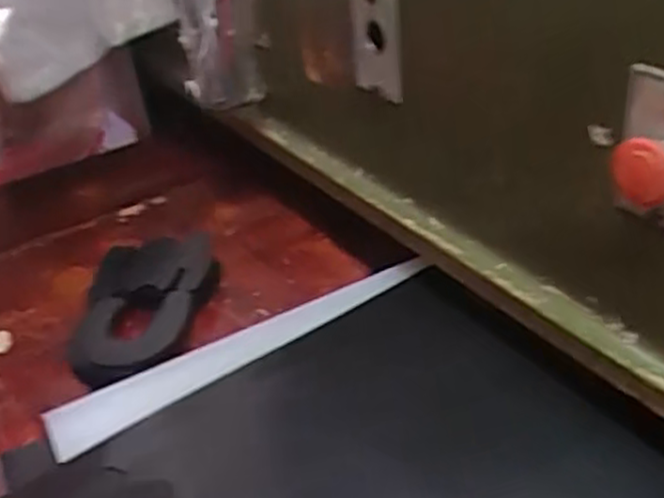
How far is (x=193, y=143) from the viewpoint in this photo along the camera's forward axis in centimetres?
100.0

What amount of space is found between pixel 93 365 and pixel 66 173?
17.69 inches

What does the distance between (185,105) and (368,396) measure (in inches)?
21.84

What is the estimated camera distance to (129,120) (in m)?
1.12

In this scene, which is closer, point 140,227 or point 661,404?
point 661,404

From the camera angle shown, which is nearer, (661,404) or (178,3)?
(661,404)

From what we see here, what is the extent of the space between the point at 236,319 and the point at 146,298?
0.09m

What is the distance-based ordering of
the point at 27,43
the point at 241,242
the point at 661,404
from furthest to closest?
the point at 241,242
the point at 27,43
the point at 661,404

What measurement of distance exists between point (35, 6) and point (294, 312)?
1.391ft

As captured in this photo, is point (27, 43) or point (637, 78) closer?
point (637, 78)

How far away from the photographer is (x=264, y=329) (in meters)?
0.65

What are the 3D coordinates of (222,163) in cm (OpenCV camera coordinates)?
(-13.7, -10.7, 94.4)

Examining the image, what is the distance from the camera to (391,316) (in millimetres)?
661

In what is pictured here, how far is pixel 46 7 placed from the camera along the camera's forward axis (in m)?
0.78

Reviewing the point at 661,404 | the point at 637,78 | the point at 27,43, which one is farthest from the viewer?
the point at 27,43

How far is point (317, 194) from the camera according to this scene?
0.80 meters

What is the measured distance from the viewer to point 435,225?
0.65m

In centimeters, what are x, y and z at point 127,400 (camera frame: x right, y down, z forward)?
(-16.1, 11.9, 59.8)

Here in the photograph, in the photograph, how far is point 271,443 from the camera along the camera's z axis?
1.814 feet

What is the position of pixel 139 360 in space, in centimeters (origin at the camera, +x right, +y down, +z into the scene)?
(-16.4, 9.5, 64.9)

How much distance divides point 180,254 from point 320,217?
158mm

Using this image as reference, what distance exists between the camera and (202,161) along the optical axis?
97.5 centimetres

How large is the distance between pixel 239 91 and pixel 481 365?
0.41 m
